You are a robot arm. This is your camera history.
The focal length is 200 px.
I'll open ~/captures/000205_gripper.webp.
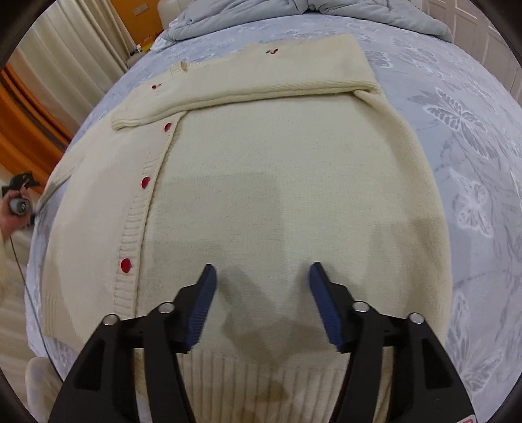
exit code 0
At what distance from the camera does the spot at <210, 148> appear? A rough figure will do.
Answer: 0.23 m
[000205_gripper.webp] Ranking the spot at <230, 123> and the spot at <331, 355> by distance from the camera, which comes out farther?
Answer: The spot at <230, 123>
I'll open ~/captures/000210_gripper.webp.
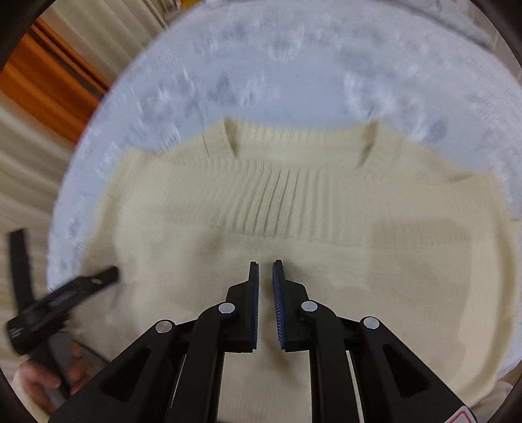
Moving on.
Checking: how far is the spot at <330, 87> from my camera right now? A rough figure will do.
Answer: 0.19 m
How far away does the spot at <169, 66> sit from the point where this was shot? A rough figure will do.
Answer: 0.30 m
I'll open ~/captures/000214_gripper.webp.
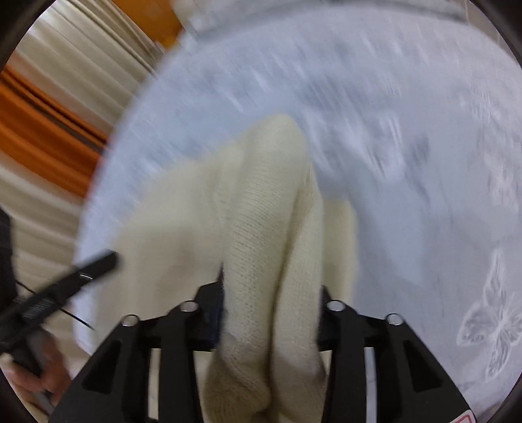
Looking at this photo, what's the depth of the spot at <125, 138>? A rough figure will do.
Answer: 0.44 m
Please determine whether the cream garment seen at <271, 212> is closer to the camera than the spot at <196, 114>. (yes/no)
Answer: Yes
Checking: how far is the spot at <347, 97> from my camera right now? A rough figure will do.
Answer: 0.20 m
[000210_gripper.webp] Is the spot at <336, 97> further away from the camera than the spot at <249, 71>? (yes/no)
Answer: No
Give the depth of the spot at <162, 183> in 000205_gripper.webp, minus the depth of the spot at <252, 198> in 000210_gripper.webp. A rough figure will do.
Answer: 0.04 m
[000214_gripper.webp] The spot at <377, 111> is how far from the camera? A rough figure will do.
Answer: 0.18 m
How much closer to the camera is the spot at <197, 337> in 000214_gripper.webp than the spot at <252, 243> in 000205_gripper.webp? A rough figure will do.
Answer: 0.11 m
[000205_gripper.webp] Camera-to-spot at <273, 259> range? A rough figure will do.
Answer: 0.16 m
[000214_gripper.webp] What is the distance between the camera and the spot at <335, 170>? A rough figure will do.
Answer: 0.18 m
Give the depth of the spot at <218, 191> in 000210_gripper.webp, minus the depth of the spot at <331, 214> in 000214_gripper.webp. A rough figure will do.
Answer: 0.03 m
